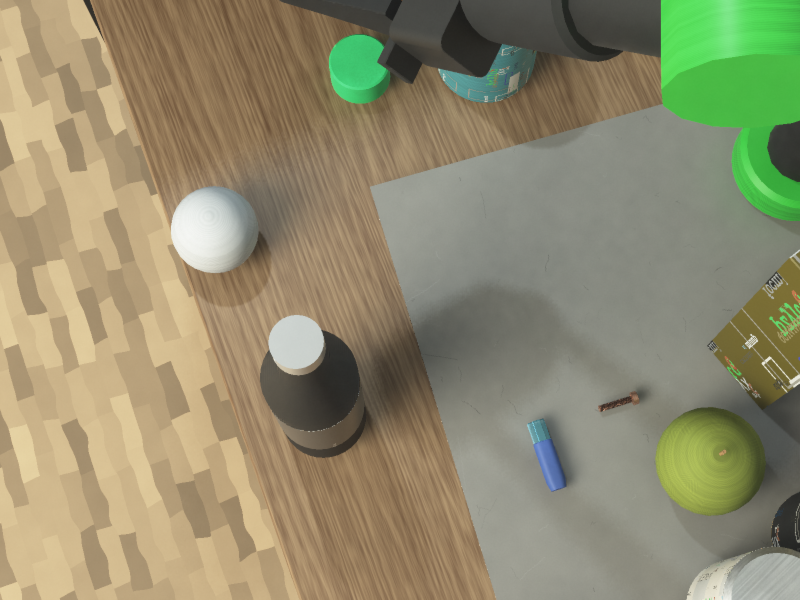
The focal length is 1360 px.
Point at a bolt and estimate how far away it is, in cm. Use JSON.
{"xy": [620, 402], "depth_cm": 94.9}
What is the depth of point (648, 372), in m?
0.961
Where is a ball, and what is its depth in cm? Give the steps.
Pixel: (214, 229)
Edges: (171, 229), (258, 229)
Size in pixels = 258 - 171 = 87 px
Real size ≈ 6.0 cm
Depth = focal length × real size / size in pixels = 1360 × 6.0 / 87 = 93.8 cm
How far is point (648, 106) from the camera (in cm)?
101.6
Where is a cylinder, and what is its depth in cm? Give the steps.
Pixel: (358, 69)
Edges: (352, 35), (365, 102)
Size in pixels = √((365 - 352)² + (102 - 35)²) = 68 px
Real size ≈ 5.0 cm
Depth = focal length × real size / size in pixels = 1360 × 5.0 / 68 = 100.0 cm
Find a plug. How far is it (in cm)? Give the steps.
Pixel: (547, 455)
Edges: (535, 421), (558, 488)
Size in pixels = √((558 - 535)² + (488 - 421)²) = 71 px
Real size ≈ 4.9 cm
Depth = focal length × real size / size in pixels = 1360 × 4.9 / 71 = 93.9 cm
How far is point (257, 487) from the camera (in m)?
1.587
